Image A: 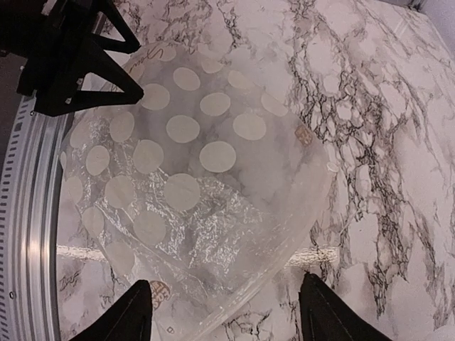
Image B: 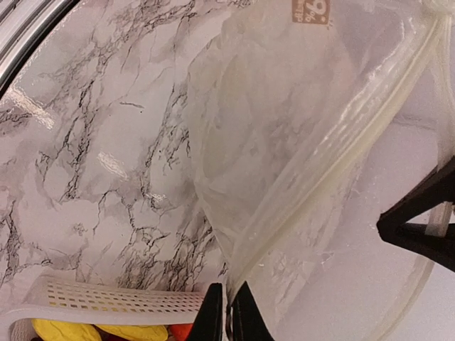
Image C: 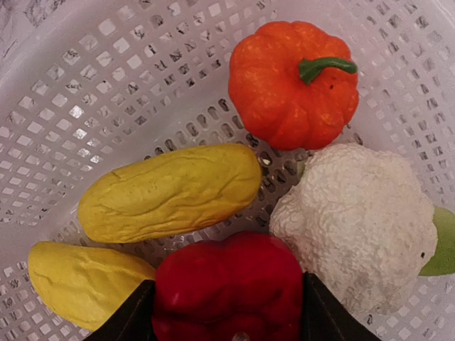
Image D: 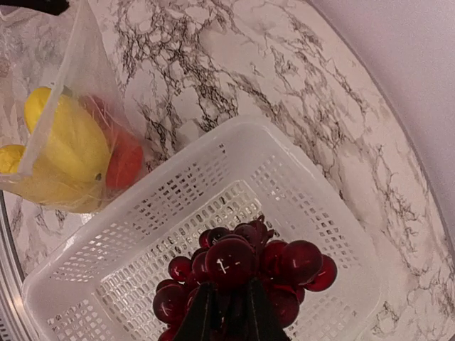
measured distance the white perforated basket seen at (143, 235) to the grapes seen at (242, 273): 21.9 cm
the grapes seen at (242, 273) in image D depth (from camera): 8.6 cm
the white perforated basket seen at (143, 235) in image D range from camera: 27.5 cm
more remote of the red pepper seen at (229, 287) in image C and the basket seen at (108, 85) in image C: The basket
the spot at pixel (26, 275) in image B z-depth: 20.2 cm
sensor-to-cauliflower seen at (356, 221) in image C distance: 9.6 cm
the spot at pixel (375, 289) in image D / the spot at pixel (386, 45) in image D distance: 40.0 cm
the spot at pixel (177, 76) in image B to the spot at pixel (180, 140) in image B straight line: 7.5 cm
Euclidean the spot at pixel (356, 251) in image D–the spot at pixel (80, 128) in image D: 28.1 cm
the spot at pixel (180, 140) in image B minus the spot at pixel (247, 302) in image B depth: 21.4 cm
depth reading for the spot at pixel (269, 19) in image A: 33.6 cm
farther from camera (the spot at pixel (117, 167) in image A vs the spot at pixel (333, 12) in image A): The spot at pixel (333, 12) in image A
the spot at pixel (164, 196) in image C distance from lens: 11.9 cm
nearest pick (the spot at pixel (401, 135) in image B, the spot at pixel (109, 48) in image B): The spot at pixel (109, 48) in image B
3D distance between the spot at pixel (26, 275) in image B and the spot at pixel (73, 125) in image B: 18.6 cm
